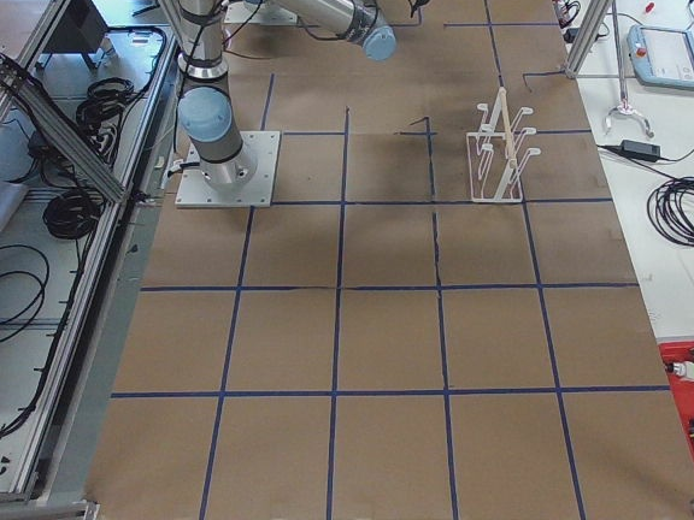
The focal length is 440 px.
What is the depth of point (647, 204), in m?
1.255
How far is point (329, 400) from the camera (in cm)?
93.6
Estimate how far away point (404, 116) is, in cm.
133.2
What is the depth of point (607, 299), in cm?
103.9
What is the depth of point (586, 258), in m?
1.090
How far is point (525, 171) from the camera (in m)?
1.221
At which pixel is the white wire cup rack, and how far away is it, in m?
(497, 163), 1.232 m
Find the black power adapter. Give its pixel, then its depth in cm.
(646, 151), 133.6 cm
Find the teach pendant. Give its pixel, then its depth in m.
(662, 57), 1.520 m
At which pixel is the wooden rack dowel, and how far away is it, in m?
(511, 154), 1.021 m
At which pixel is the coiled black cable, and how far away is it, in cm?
(688, 211), 123.7 cm
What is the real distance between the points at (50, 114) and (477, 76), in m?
1.478
